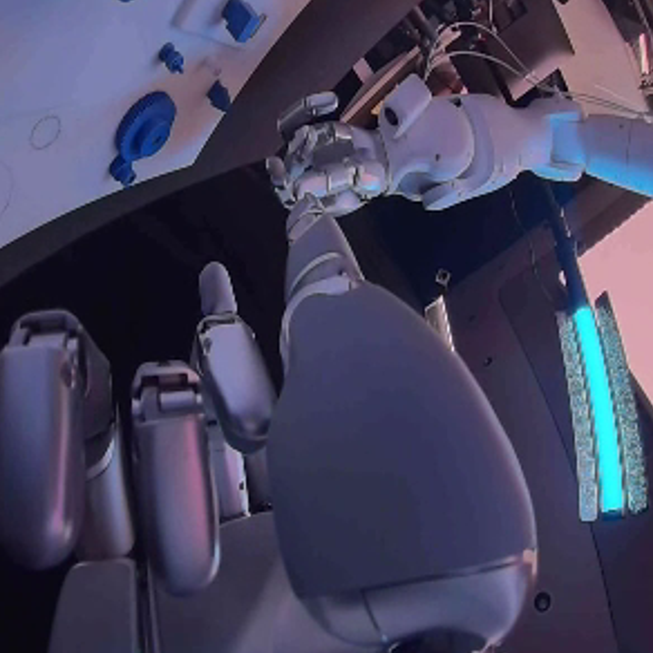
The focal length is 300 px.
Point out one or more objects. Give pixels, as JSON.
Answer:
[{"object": "board", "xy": [39, 68]}]

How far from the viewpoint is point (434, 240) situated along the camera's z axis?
8.874ft

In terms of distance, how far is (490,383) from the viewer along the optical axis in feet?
5.945

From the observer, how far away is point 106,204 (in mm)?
273

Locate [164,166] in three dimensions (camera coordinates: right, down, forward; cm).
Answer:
(-19.6, -15.9, 31.7)

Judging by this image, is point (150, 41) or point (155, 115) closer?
point (150, 41)

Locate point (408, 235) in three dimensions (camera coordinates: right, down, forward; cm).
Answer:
(75.9, -66.9, 270.2)

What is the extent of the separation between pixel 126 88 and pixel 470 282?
294.2 cm

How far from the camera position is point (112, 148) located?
8.09 inches

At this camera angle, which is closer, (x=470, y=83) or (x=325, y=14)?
(x=325, y=14)

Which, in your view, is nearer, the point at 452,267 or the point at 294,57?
the point at 294,57

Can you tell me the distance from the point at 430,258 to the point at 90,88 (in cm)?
286.7

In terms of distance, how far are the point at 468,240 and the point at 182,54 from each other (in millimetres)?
2940

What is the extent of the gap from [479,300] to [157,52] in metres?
2.683

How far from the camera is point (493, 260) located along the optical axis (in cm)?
265.1

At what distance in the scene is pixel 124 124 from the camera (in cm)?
19.1

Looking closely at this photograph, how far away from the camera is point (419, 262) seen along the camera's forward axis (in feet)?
9.023

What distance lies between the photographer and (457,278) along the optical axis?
9.080 ft
